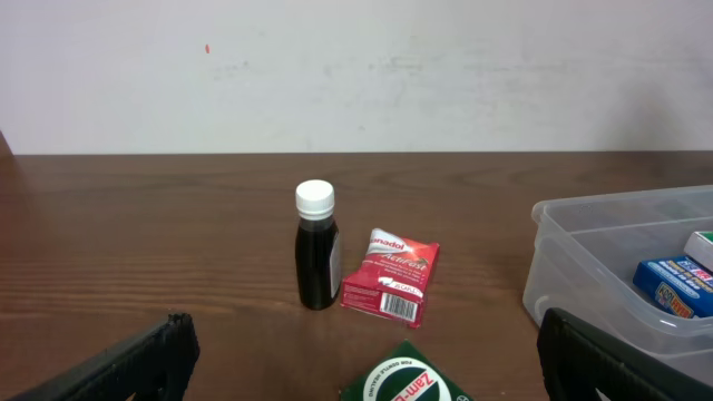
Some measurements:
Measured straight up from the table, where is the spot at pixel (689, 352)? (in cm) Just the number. 7
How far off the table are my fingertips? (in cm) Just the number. 17
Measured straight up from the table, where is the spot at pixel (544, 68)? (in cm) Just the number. 14
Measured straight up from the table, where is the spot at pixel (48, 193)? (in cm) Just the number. 0
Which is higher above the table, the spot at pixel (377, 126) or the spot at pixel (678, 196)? spot at pixel (678, 196)
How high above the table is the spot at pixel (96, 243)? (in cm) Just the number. 0
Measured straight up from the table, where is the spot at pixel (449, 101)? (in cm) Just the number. 9
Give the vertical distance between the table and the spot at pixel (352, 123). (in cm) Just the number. 5
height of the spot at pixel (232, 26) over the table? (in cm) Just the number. 20
